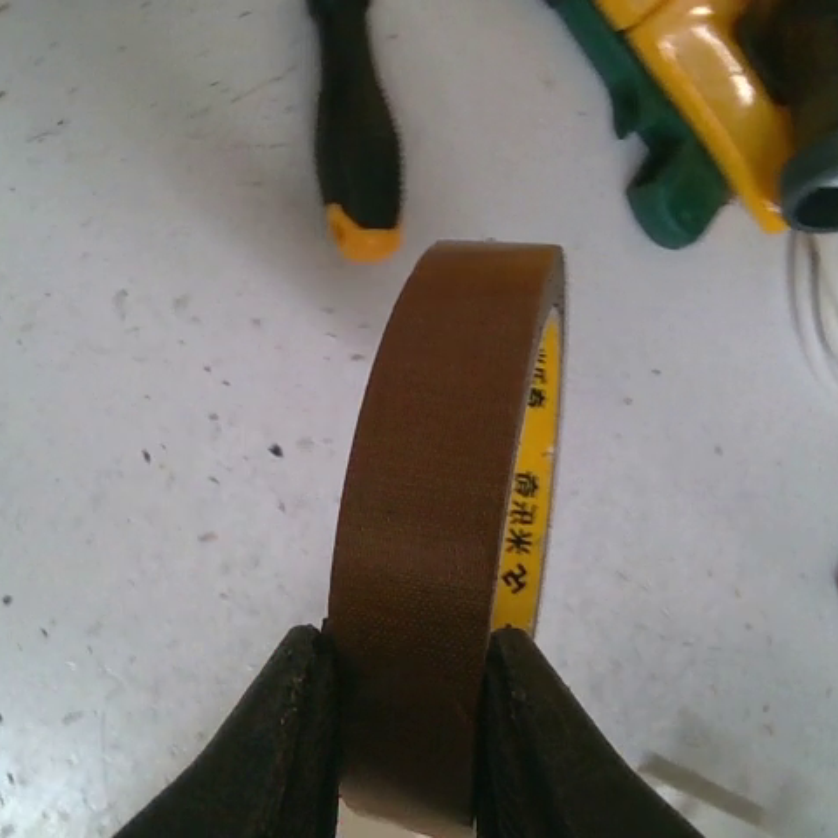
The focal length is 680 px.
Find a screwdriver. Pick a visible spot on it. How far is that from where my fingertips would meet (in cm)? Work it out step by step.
Where the fingertips would meet: at (416, 666), depth ≈ 9.5 cm
Screwdriver: at (358, 161), depth ≈ 22.2 cm
Forward = object depth - fingertip depth = 22.2 - 9.5 = 12.7 cm
Right of the fingertips ≈ -1.8 cm
Down from the fingertips ≈ -12.0 cm
Distance = sqrt(forward^2 + right^2 + down^2) = sqrt(12.7^2 + (-1.8)^2 + (-12.0)^2) = 17.6 cm
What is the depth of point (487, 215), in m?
0.277
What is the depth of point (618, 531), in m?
0.323
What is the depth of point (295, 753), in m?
0.066
